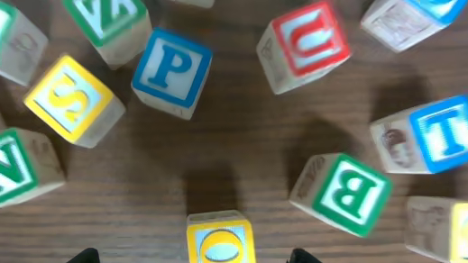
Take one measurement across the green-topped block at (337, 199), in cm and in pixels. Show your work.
True size ≈ 3.1 cm
Opposite edges: (326, 221), (357, 161)
Apparent size = √((357 − 326)² + (221 − 161)²) = 68 px
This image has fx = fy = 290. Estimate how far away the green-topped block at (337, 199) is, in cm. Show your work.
Depth = focal length × true size / apparent size = 290 × 3.1 / 68 = 13.2 cm
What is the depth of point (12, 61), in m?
0.140
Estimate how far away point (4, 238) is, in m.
0.157
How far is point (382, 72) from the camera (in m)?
0.161
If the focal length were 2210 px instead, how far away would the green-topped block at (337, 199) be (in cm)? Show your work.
Depth = focal length × true size / apparent size = 2210 × 3.1 / 68 = 100.8 cm
